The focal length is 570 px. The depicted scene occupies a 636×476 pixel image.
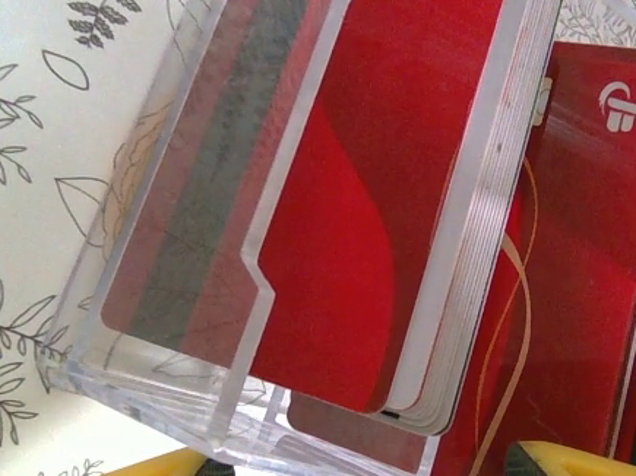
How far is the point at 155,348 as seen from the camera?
0.364 feet

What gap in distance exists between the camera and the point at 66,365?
4.32 inches

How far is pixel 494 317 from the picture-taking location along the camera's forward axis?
0.10m

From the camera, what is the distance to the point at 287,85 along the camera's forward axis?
0.353 feet

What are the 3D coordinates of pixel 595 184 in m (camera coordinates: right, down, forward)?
(0.049, -0.010, 0.098)

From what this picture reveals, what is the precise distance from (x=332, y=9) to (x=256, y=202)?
0.04 meters

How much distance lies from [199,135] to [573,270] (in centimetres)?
7.5

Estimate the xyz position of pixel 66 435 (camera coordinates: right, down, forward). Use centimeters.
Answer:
(-4.7, 3.7, 10.9)

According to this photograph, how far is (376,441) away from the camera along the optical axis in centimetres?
9.6

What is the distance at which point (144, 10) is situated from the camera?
0.12 metres

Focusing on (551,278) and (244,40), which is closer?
(551,278)

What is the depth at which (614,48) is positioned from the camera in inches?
4.10

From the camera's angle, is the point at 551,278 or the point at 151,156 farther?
the point at 151,156

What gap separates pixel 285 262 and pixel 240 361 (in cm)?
1.8

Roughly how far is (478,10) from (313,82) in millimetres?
31

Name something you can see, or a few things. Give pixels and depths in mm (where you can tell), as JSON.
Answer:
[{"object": "credit cards", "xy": [370, 174], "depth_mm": 94}, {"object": "clear acrylic box", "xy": [144, 383]}]

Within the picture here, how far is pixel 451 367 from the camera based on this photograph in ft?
0.28
